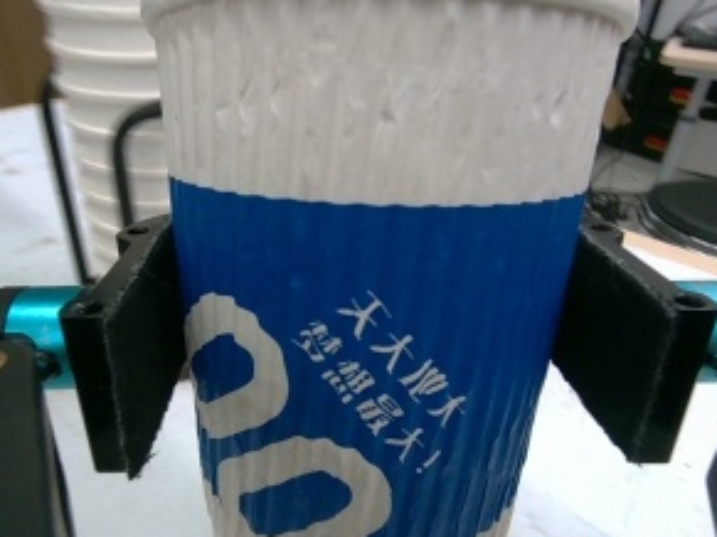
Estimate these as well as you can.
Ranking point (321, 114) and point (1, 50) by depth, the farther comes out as point (1, 50).
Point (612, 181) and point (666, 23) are 907 mm apart.
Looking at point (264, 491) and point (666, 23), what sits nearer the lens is point (264, 491).
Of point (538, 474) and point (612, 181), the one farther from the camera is point (612, 181).
